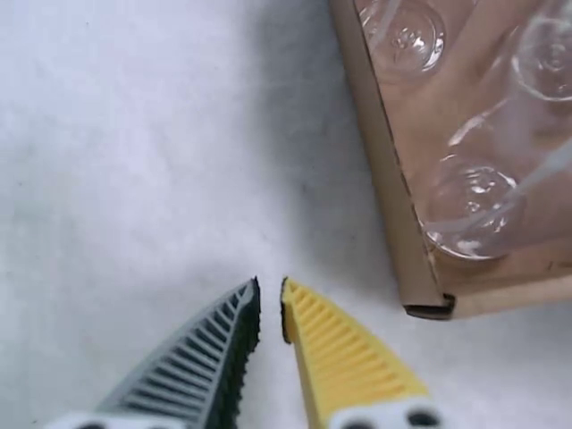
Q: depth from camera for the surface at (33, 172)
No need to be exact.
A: 174 mm.
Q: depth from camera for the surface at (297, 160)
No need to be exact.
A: 170 mm.
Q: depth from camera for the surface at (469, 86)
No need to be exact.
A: 169 mm.
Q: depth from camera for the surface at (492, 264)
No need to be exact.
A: 158 mm.
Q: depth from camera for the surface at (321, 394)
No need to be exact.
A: 85 mm.
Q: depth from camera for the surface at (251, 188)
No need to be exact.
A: 169 mm.
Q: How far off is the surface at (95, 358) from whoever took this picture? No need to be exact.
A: 157 mm.
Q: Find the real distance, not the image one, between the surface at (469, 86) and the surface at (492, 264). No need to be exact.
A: 74 mm.
